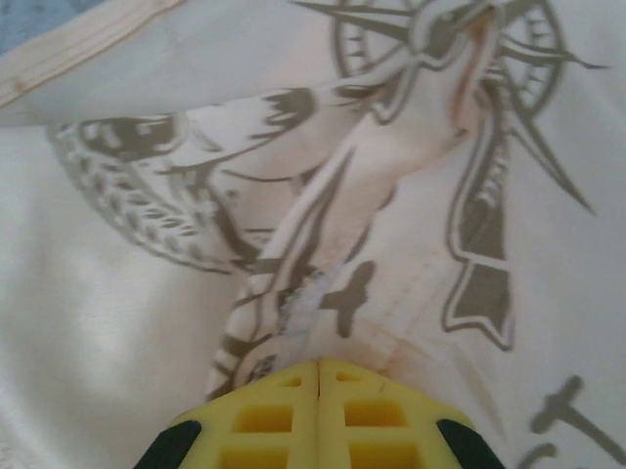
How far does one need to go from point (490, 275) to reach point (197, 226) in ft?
0.26

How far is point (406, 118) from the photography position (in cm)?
10.8

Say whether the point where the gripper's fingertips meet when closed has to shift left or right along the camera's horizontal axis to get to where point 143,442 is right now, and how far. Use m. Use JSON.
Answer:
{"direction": "left", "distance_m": 0.044}

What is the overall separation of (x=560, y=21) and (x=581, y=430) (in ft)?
0.39

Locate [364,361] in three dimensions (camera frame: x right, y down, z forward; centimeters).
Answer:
(1.2, 3.1, 9.4)

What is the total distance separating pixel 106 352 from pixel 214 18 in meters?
0.10

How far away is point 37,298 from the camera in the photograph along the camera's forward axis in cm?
9.8

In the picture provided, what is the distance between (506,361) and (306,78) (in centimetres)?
9.6

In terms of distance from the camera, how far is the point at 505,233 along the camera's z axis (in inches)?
4.10

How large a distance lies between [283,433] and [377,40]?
0.358ft

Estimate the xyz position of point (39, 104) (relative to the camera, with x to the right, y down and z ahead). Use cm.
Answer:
(-8.1, -3.9, 11.2)

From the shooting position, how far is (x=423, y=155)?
107 mm

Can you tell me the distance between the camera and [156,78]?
11.3 centimetres

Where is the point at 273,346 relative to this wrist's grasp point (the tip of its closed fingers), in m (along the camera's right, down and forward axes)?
(-0.011, -0.008, 0.000)

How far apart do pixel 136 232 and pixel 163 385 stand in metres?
0.04

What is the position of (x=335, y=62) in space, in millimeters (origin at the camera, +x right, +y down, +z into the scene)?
(7, -52, 115)

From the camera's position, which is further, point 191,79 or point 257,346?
point 191,79

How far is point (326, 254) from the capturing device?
0.10 metres

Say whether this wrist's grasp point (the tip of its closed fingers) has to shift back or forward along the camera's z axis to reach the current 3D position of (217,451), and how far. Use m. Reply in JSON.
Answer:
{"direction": "back", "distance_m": 0.036}

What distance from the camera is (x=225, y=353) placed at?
0.303 ft

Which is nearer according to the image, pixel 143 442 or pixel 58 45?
pixel 143 442

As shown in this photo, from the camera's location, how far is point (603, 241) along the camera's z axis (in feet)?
0.34

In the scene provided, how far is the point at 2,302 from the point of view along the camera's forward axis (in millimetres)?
95

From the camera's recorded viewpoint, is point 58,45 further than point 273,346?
Yes

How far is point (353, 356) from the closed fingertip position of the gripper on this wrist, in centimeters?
1.0
